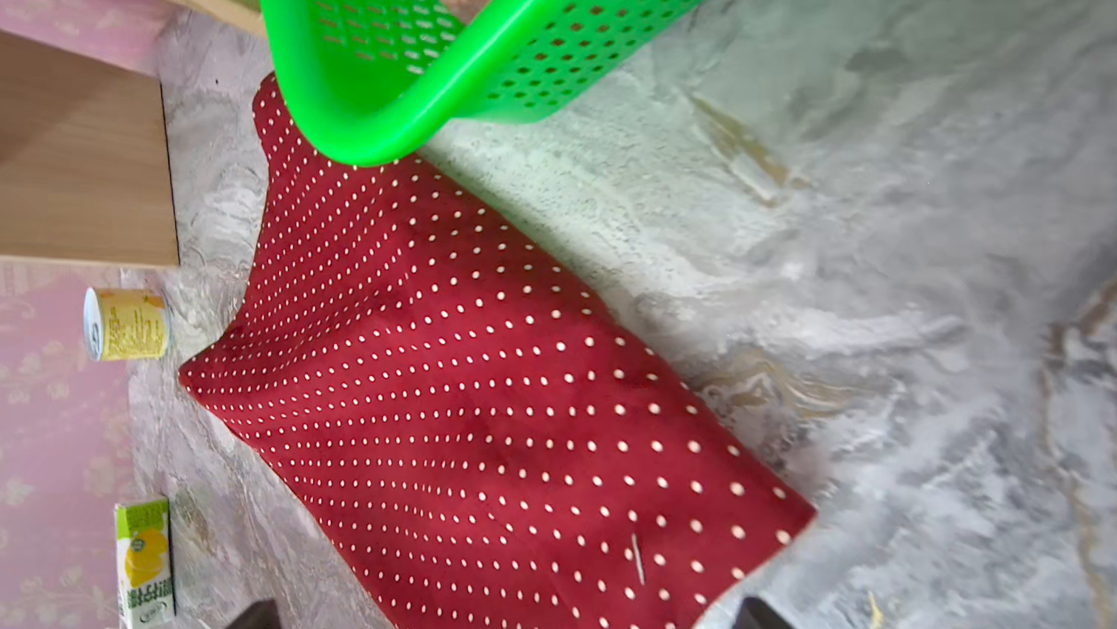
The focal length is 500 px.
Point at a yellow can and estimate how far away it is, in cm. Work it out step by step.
Location: (124, 315)
Opposite edges: (126, 289), (126, 358)
Apparent span = 358 - 289 = 69 px
True span ~ 7.1 cm
Distance = focal length * true span / apparent span = 500 * 7.1 / 69 = 51.4 cm
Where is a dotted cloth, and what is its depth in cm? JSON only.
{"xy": [539, 504], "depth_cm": 21.8}
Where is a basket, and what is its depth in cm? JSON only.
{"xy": [381, 65], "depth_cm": 20.2}
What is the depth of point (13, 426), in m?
0.636
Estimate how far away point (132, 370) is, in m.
0.665
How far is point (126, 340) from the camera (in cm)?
53.8
